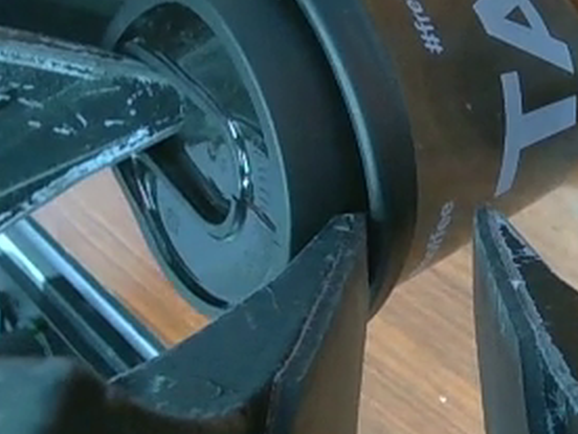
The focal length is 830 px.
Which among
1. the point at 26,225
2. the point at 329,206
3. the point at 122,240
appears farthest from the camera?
the point at 26,225

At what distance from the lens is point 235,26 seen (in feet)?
0.471

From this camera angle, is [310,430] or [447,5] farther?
[447,5]

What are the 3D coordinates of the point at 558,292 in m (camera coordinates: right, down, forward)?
(0.034, 0.010, 0.101)

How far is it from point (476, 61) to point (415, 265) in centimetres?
4.2

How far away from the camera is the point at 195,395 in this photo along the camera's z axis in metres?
0.074

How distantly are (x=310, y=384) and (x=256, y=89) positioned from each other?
2.69 inches

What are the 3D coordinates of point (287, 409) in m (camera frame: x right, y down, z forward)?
(0.000, 0.016, 0.072)

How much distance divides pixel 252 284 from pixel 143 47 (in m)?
0.053

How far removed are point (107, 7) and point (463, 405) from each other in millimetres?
174

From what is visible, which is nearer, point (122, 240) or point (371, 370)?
point (371, 370)

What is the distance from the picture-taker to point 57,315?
0.539 meters

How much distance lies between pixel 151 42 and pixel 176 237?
0.041 metres

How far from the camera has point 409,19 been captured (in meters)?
0.153

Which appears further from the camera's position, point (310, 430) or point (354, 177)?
point (354, 177)

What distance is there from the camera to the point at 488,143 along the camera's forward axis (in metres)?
0.162

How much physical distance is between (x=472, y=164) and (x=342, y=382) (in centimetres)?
6.4

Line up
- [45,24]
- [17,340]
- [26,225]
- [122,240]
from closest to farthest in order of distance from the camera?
[45,24] → [122,240] → [17,340] → [26,225]

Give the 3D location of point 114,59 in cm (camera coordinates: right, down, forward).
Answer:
(-3.5, -3.2, 17.2)

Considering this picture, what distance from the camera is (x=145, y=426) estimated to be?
0.044 meters

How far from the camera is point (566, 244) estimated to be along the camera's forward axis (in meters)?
0.230

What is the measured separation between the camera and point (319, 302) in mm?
101

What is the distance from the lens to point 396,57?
147 millimetres
